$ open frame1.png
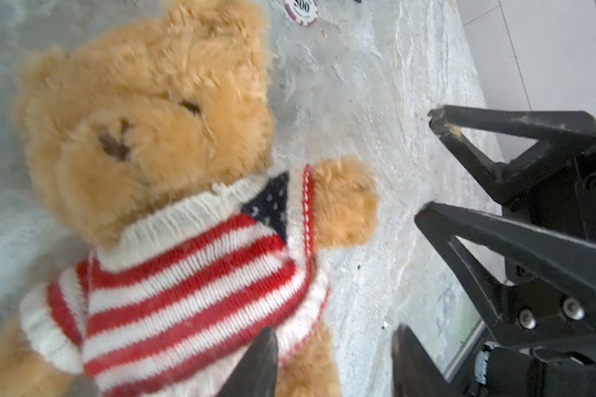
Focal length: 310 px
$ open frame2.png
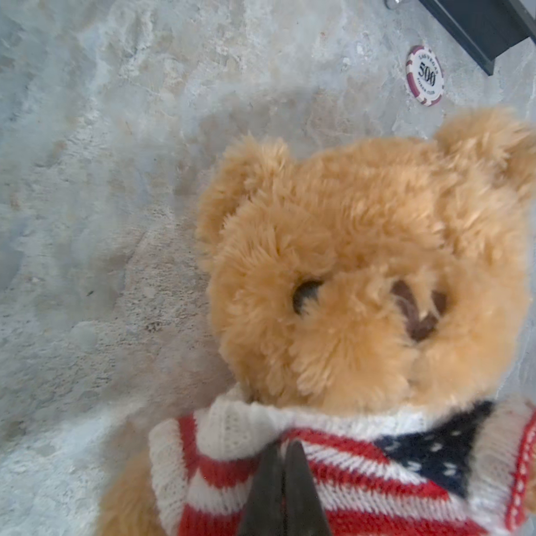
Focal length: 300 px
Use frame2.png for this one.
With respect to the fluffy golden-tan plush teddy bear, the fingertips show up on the left side of the frame.
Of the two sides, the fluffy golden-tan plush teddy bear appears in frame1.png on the left.
